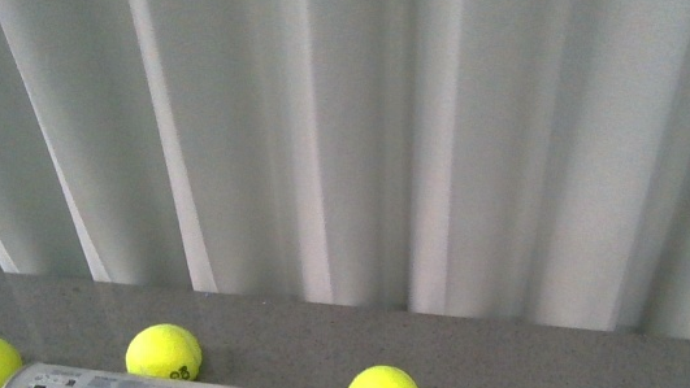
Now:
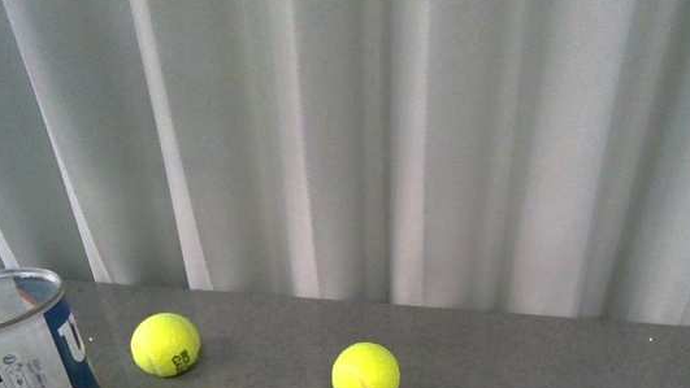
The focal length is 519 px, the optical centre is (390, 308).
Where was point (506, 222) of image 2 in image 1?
[539, 226]
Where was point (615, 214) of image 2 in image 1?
[662, 220]
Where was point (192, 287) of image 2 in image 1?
[196, 288]
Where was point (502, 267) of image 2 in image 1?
[532, 275]
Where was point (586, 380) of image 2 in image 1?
out of view
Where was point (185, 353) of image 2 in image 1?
[184, 369]
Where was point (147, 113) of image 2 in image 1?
[145, 101]
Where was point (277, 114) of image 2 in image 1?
[288, 104]
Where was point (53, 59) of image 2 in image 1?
[41, 40]
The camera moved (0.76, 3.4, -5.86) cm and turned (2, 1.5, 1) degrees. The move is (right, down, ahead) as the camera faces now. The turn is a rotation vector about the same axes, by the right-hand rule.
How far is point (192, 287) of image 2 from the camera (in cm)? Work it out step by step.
Same point in image 1: (196, 288)
Lens distortion: small
With the camera's turn undone = (196, 288) rotated by (-2, -1.5, -1) degrees = (180, 310)
Shift in y = 310 - 287 = 23 px
Pixels from centre = 310 - 308 = 2 px
Depth = (focal length * move down - pixels from centre * move ahead) / shift = (519 * 3.4 - 2 * (-5.86)) / 23 = (1764.6 - (-11.72)) / 23 = 1776.32 / 23 = 77.2 cm
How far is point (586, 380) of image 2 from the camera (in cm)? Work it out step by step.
Same point in image 1: out of view, so can't triangulate
Depth by eye ~ 57.9 cm
